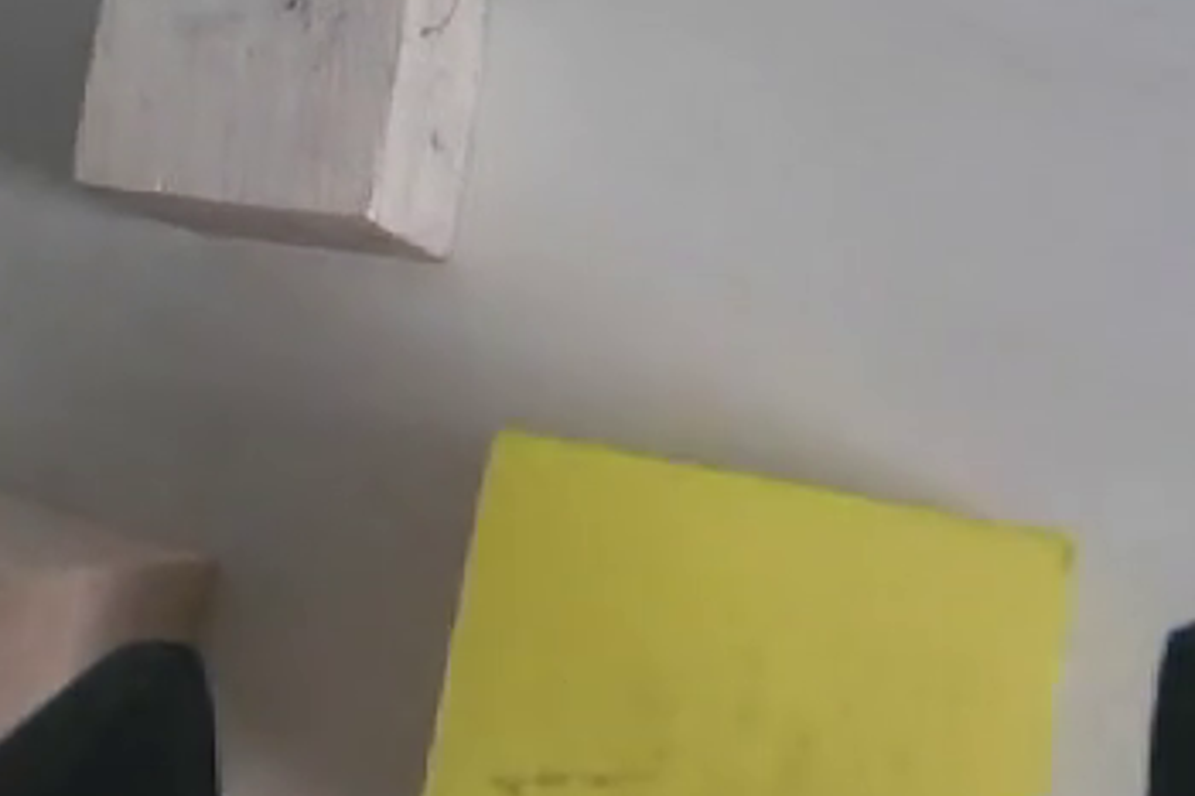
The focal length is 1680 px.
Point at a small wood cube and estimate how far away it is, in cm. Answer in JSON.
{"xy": [295, 39], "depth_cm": 20.6}
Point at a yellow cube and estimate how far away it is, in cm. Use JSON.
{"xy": [742, 773], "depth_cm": 16.7}
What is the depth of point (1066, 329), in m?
0.228
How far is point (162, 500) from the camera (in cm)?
24.0
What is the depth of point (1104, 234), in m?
0.230
